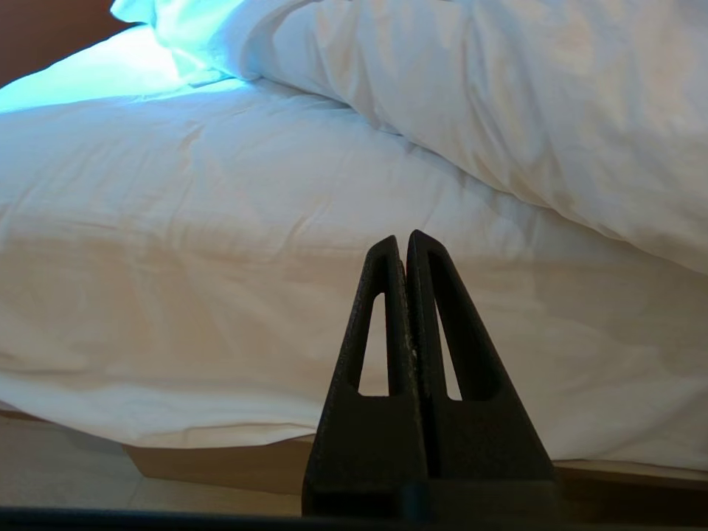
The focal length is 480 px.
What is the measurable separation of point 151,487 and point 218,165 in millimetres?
605

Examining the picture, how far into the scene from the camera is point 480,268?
0.37 meters

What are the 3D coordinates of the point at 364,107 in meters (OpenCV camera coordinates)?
(0.010, -0.142, 0.433)

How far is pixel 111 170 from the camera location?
1.440ft

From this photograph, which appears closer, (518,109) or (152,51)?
(518,109)

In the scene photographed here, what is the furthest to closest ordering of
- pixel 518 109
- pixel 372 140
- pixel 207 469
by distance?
1. pixel 207 469
2. pixel 372 140
3. pixel 518 109

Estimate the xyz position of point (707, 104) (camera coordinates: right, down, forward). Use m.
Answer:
(0.195, -0.089, 0.260)

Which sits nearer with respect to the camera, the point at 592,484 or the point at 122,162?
the point at 122,162

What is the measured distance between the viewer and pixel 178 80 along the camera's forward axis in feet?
1.94

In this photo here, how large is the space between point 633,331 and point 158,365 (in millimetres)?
445

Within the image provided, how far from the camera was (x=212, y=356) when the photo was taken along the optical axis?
472 mm

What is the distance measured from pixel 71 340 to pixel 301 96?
0.36 m

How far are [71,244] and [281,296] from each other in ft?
0.65

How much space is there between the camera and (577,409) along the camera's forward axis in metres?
0.42

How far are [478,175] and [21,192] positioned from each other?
407 mm

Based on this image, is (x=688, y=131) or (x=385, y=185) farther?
(x=385, y=185)

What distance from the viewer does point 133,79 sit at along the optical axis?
0.61 meters

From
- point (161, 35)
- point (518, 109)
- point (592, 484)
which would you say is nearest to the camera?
point (518, 109)

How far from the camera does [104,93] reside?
1.871ft

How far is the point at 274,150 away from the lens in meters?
0.43

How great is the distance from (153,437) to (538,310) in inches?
15.97

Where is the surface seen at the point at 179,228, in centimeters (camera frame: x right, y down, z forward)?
(-14.5, -3.1, 40.4)

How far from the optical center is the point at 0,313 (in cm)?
50.2
